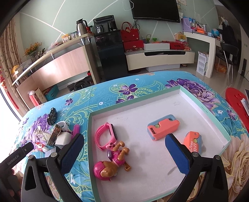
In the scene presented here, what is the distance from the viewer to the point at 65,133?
21.8 cm

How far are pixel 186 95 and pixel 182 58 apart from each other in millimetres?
1510

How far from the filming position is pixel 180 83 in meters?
0.32

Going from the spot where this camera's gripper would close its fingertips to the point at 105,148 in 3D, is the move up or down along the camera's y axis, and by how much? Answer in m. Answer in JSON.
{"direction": "down", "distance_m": 0.053}

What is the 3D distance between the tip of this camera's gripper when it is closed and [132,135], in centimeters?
8.6

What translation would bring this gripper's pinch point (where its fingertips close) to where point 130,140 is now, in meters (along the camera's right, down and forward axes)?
(0.012, 0.037, 0.071)

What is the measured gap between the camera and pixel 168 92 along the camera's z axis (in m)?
0.27

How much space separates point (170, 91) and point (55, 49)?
1038mm

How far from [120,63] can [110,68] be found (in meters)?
0.15

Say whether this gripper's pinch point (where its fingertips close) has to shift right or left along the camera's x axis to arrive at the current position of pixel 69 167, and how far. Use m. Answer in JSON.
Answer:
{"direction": "left", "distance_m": 0.051}

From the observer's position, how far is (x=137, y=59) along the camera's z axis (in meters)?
1.19

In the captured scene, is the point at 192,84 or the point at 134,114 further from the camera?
the point at 192,84

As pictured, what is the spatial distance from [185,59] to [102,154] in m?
1.82

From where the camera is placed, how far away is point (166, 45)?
1141 millimetres

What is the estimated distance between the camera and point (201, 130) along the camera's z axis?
17.0cm

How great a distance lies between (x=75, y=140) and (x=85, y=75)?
5.334 feet

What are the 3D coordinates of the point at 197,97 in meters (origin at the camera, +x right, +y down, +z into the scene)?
(0.243, -0.030, 0.248)

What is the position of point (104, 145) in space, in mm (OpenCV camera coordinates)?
(-41, 81, 184)

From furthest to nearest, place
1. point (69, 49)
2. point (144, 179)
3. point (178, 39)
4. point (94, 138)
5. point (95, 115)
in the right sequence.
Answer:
point (178, 39), point (69, 49), point (95, 115), point (94, 138), point (144, 179)

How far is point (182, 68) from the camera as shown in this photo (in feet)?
4.66

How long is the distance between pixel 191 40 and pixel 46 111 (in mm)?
2445

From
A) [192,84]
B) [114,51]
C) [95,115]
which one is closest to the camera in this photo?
[95,115]

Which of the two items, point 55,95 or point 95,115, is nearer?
point 95,115

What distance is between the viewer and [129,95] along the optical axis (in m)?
0.32

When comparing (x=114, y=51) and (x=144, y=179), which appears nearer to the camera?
(x=144, y=179)

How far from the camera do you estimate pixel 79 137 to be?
94 mm

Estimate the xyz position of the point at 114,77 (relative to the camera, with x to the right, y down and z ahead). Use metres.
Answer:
(-0.131, -0.403, 1.281)
